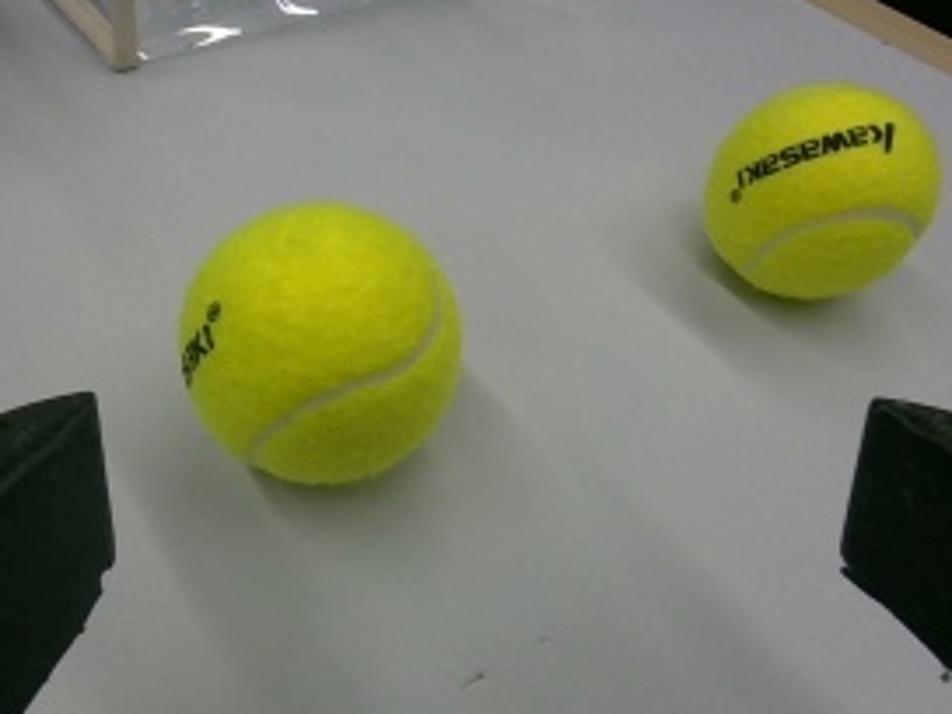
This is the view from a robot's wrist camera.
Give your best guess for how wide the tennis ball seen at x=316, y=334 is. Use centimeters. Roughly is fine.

roughly 6 centimeters

